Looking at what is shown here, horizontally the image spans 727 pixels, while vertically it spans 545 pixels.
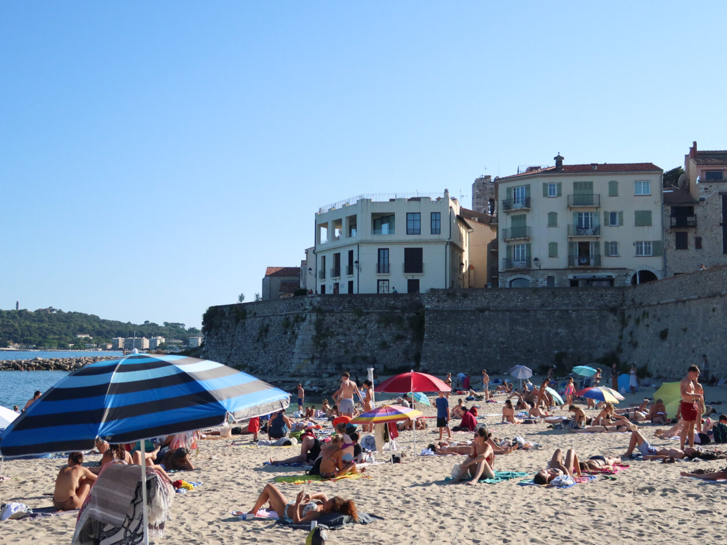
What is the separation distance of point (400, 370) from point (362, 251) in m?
9.65

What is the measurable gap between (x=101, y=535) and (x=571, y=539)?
4663mm

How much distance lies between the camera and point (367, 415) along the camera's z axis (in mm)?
12109

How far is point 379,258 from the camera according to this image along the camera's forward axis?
4284 centimetres

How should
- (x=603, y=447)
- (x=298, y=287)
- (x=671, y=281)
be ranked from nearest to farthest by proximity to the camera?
(x=603, y=447) → (x=671, y=281) → (x=298, y=287)

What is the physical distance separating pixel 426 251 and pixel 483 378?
40.8ft

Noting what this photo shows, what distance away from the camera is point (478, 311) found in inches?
1420

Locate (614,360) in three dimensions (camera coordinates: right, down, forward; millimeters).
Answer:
(12096, 4236, 33111)

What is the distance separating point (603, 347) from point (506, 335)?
4.75m

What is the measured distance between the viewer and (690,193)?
4216cm

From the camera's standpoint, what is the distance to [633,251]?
3942 centimetres

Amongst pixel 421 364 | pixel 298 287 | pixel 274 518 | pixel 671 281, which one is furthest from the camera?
pixel 298 287

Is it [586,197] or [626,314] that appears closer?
[626,314]

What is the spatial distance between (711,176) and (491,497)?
37710 mm

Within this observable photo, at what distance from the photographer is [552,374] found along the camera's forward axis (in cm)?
3323

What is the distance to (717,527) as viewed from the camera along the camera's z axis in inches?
292

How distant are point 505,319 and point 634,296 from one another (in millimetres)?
6355

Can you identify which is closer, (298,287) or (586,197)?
(586,197)

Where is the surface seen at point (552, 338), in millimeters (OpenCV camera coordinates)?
(9547, 3348, 34727)

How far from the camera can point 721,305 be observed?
2521 centimetres

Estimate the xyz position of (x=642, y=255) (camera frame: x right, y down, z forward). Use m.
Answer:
(15.95, -0.99, 39.29)

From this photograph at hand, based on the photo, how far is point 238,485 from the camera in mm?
10690
